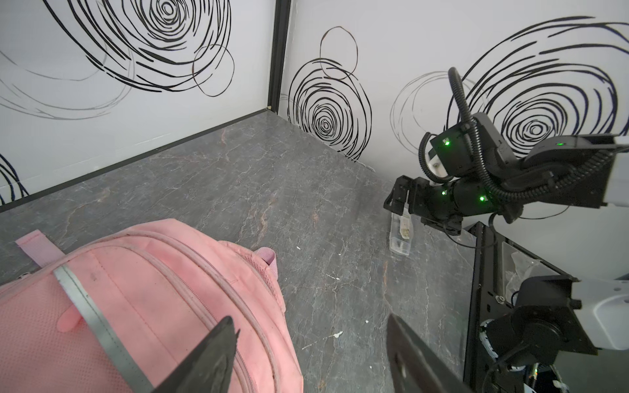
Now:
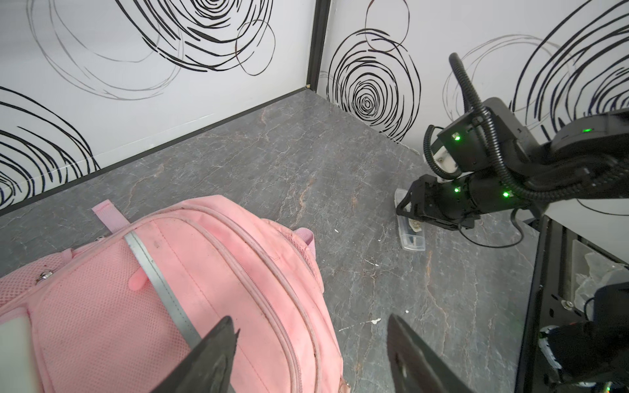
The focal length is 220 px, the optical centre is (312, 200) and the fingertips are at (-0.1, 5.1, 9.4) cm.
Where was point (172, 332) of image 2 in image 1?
[112, 377]
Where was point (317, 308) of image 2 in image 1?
[276, 328]
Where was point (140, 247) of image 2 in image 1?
[72, 281]
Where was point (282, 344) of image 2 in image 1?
[236, 370]
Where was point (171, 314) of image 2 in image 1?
[109, 354]
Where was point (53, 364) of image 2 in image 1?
out of view
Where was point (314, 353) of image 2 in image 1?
[273, 375]
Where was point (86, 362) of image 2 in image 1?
out of view
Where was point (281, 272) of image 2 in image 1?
[238, 295]
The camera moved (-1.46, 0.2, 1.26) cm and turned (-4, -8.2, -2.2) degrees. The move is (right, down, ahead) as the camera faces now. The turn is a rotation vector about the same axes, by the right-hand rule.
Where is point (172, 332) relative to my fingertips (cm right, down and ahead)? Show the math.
In image 1: (112, 377)
Lens distortion: small
Without the rotation = (112, 377) rotated by (4, 8.2, 2.2) degrees = (165, 330)
Shift in x = 165 - 172 = -7 px, too small to triangulate
Estimated depth ≈ 18.6 cm
Right of the camera ≈ -11.9 cm
Down from the camera ≈ 10.5 cm
From the fingertips = (right, down, depth) - fingertips = (-11.9, 10.5, 18.6) - (-0.1, 5.1, 9.4) = (-11.8, 5.4, 9.2) cm
Between the fingers? no
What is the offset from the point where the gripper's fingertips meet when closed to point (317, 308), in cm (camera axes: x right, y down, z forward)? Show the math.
In image 1: (276, 328)
Lens distortion: small
Without the rotation = (276, 328) rotated by (4, 8.2, 2.2) degrees = (304, 306)
Shift in x = 304 - 317 = -13 px
Pixels from centre = 304 - 312 = -8 px
Depth = (focal length * move right - pixels from centre * move ahead) / shift = (220 * (-1.46) - (-8) * 1.26) / (-13) = (-321.2 - (-10.08)) / (-13) = -311.12 / (-13) = 23.9 cm
Right of the camera ≈ 0.5 cm
Down from the camera ≈ 11.1 cm
From the fingertips = (right, down, depth) - fingertips = (0.5, 11.1, 23.9) - (-0.1, 5.1, 9.4) = (0.6, 6.0, 14.5) cm
Between the fingers? no
